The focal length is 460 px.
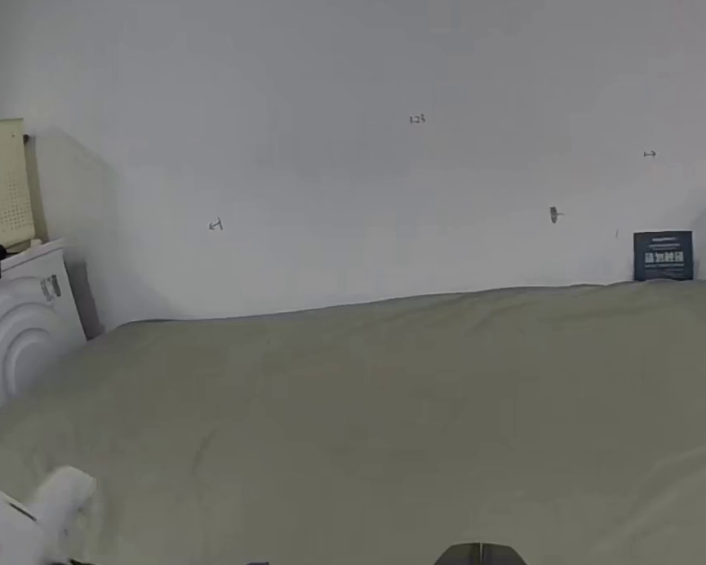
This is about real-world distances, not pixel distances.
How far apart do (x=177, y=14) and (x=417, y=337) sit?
49.22 inches

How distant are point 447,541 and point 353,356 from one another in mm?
514

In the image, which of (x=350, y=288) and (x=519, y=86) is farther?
(x=350, y=288)

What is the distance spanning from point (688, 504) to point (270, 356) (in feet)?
2.65

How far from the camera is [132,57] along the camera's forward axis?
4.473 feet

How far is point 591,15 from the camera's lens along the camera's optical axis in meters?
0.98

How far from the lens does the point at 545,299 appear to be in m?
1.00

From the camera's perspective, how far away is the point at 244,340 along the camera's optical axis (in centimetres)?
110.1

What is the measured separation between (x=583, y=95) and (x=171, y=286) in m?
1.35

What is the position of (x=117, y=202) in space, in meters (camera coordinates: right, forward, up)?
(-0.818, 1.498, 0.284)

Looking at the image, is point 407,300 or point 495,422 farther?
point 407,300

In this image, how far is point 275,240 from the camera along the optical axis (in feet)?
4.48

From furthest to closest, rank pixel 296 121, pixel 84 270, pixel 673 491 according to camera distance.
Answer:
pixel 84 270, pixel 296 121, pixel 673 491

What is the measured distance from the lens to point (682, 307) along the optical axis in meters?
0.78

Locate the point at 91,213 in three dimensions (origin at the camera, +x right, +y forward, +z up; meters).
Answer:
(-0.953, 1.543, 0.266)

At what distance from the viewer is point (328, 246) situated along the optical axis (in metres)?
1.32

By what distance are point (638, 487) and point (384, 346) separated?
22.64 inches

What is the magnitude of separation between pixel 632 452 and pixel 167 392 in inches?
32.08

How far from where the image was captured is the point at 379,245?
1280mm

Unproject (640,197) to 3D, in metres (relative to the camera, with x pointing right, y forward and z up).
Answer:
(0.736, 1.049, 0.248)

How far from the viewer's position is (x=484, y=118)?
112.5 cm

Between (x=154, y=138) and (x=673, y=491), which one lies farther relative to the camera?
(x=154, y=138)

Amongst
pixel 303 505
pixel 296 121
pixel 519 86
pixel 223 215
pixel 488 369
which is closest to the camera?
pixel 303 505
